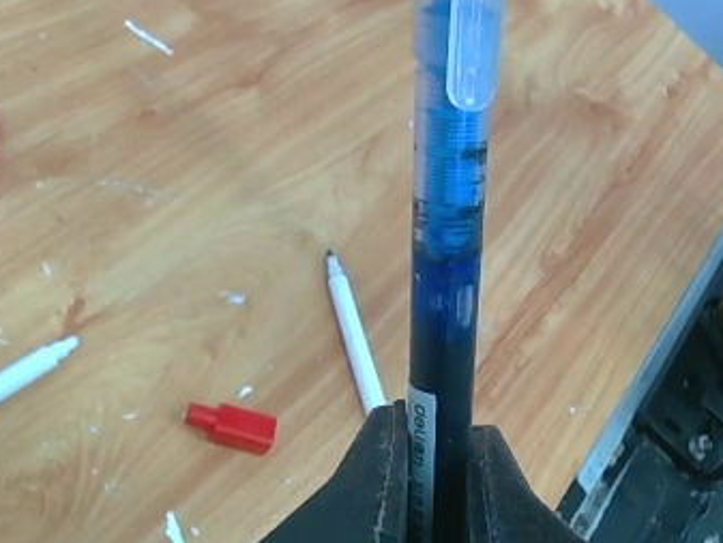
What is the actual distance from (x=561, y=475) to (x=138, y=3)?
30.8 centimetres

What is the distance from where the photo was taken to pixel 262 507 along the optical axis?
0.323m

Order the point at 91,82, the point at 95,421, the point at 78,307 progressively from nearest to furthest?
the point at 95,421
the point at 78,307
the point at 91,82

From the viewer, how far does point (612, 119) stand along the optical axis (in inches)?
21.49

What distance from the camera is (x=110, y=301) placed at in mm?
344

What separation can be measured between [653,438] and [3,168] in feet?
1.069

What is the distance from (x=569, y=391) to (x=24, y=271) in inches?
9.96

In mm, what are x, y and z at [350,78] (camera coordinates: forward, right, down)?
(465, -5, -104)

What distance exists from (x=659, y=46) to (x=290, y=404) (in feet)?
1.412

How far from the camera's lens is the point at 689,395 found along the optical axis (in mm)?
432

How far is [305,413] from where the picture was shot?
35.1cm

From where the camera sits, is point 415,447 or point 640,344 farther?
point 640,344

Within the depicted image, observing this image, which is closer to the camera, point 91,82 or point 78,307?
point 78,307

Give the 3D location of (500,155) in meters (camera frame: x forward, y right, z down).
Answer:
(0.482, 0.081, -0.066)

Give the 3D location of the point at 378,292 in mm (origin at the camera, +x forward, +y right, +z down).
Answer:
(398, 9, 11)

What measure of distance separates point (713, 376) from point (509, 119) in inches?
7.53

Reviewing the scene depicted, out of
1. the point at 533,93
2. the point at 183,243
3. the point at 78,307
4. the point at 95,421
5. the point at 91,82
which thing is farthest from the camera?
the point at 533,93

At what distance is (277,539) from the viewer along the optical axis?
8.8 centimetres

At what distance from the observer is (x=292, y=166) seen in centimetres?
41.7

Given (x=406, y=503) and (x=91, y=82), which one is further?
(x=91, y=82)

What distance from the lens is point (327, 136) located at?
1.431ft

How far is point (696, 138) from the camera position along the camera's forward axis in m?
0.575

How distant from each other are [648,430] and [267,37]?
28.5cm
